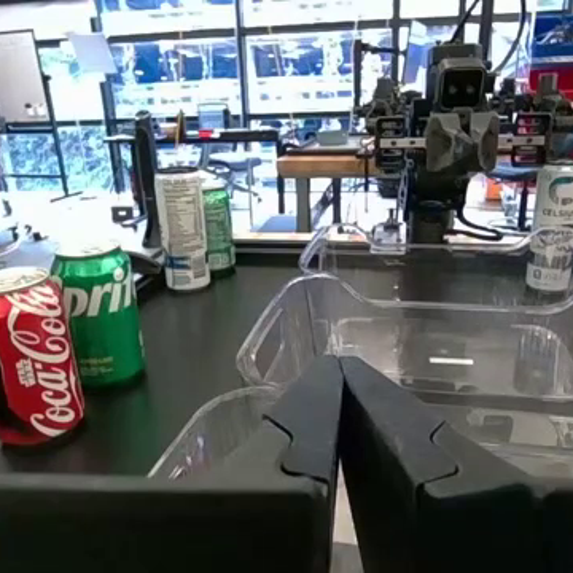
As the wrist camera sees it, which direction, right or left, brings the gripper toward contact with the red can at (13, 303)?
Left

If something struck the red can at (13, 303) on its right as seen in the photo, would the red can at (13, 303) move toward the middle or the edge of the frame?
The edge

